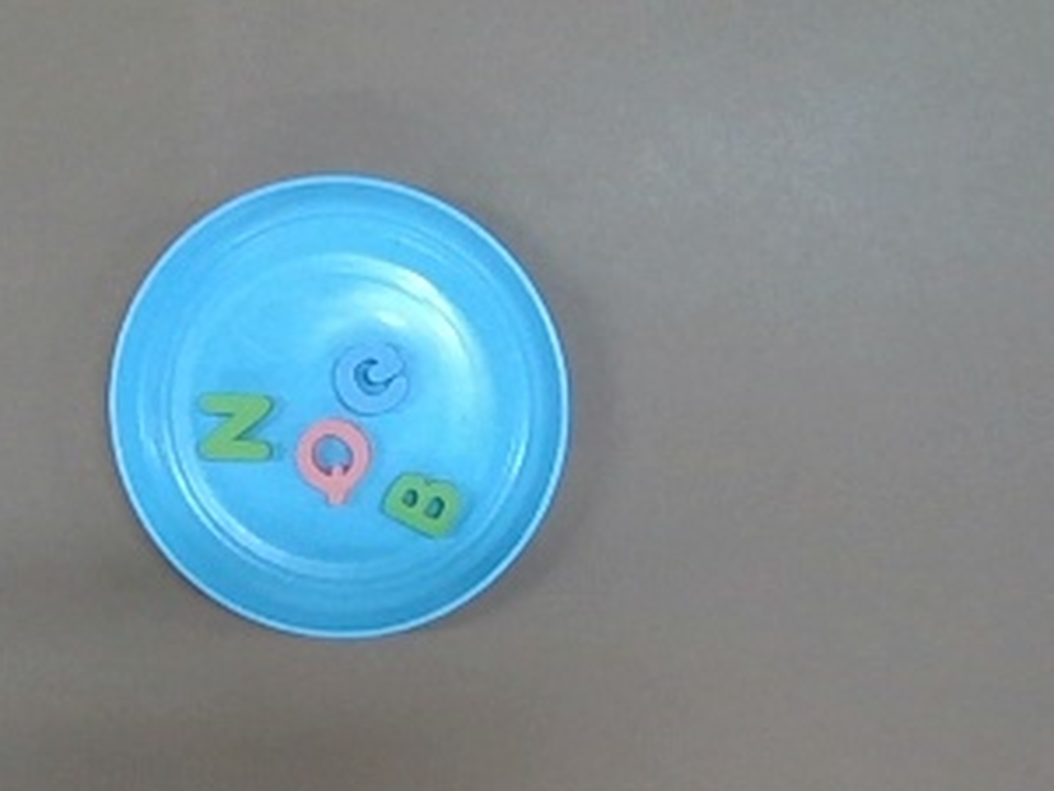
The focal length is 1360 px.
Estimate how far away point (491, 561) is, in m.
0.594
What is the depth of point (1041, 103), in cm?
57.4
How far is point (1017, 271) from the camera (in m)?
0.586
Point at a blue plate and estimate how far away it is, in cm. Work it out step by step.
Pixel: (337, 393)
Opposite edges: (175, 244), (502, 570)
Size in pixels = sqrt((502 - 175)^2 + (570 - 244)^2) = 462 px
Actual size ≈ 19.8 cm
Depth = focal length * actual size / size in pixels = 1360 * 19.8 / 462 = 58.3 cm
